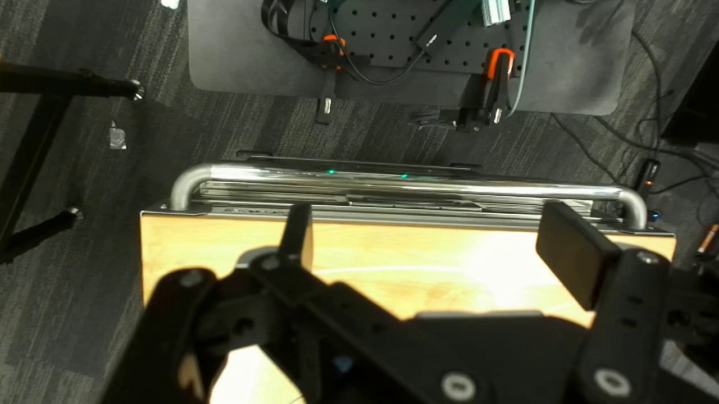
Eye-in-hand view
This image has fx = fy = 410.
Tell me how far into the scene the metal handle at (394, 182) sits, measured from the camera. About 55.2 cm.
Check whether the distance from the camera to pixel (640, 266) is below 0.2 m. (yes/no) Yes.
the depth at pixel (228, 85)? About 54.2 cm.
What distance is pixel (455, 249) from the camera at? About 55.8 cm.
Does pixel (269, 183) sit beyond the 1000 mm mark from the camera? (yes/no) No.
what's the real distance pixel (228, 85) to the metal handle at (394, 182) About 25.3 cm.
